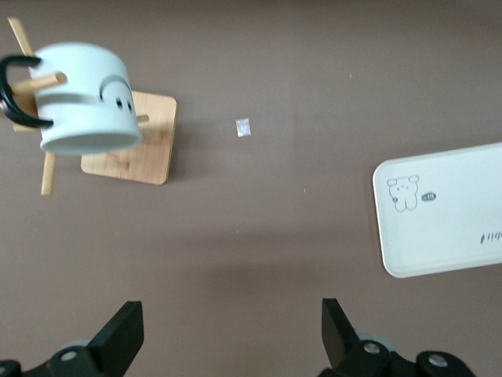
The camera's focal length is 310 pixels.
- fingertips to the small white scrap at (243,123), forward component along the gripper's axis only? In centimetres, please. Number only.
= 41.2
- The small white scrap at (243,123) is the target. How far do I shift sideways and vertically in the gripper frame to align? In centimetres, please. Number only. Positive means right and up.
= (-0.9, 15.3)
